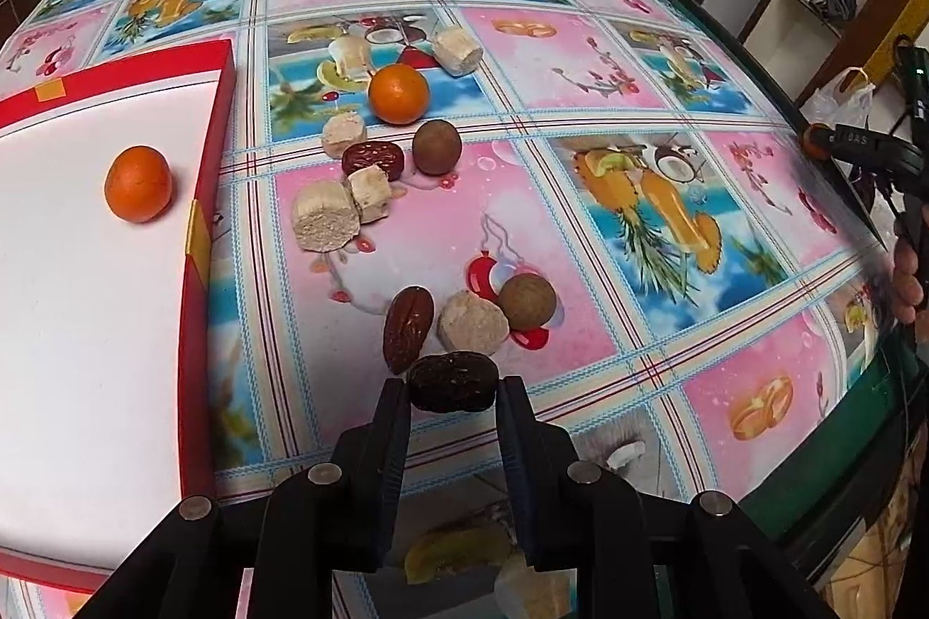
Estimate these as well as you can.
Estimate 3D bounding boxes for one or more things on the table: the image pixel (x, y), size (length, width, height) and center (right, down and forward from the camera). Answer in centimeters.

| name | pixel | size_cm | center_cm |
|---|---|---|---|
| brown round nut | [528, 301] | [2.0, 1.9, 1.6] | [2.3, -0.1, 16.8] |
| brown round nut | [437, 145] | [2.0, 2.0, 2.0] | [-1.3, -7.1, 19.0] |

